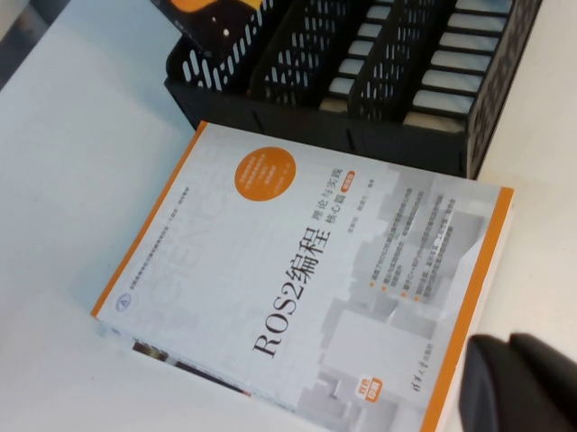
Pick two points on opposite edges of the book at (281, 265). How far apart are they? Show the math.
Actual span ~ 26.4 cm
Edges: (145, 223), (474, 326)
Apparent span = sqrt((474 - 145)**2 + (326 - 223)**2) = 345 px
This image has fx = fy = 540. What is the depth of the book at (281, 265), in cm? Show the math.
Distance = focal length * actual span / apparent span = 540 * 26.4 / 345 = 41.3 cm
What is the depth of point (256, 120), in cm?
44.3
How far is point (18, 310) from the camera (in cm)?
49.5
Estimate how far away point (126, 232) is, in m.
0.506
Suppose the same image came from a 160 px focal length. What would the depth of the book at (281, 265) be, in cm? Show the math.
Distance = focal length * actual span / apparent span = 160 * 26.4 / 345 = 12.2 cm
